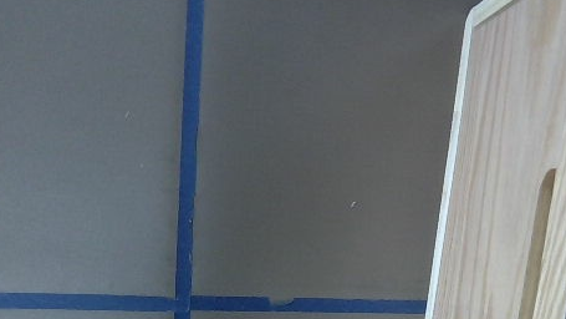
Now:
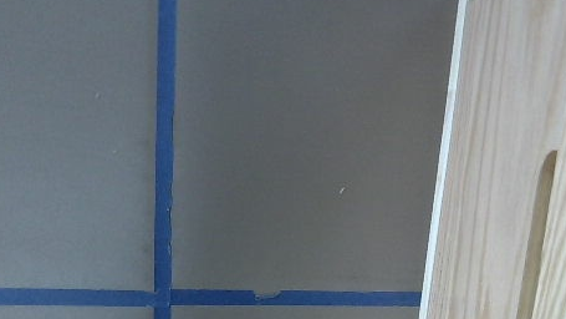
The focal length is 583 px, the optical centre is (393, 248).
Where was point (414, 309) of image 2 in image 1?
[420, 316]
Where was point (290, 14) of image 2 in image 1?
[307, 39]
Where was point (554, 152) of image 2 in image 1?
[553, 170]
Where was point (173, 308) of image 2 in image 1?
[193, 313]
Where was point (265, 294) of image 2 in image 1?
[280, 301]
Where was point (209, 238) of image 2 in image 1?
[228, 247]
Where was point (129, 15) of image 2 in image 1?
[159, 39]
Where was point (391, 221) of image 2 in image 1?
[398, 233]
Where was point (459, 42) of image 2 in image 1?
[464, 67]
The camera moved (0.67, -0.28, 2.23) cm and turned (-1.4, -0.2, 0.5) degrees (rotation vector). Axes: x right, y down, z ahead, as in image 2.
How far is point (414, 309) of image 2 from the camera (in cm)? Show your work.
Match in image 1: (420, 316)
Lens distortion: small
Without the rotation = (420, 316) rotated by (1.4, 0.2, -0.5) degrees = (422, 301)
Disparity in x = 422 − 414 = 8 px, too small to triangulate
Depth ≈ 39.1 cm
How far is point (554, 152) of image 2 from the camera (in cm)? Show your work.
Match in image 1: (553, 170)
Lens distortion: small
Without the rotation = (553, 170) rotated by (1.4, 0.2, -0.5) degrees = (555, 154)
Disparity in y = 154 − 152 = 2 px, too small to triangulate
Depth ≈ 22.8 cm
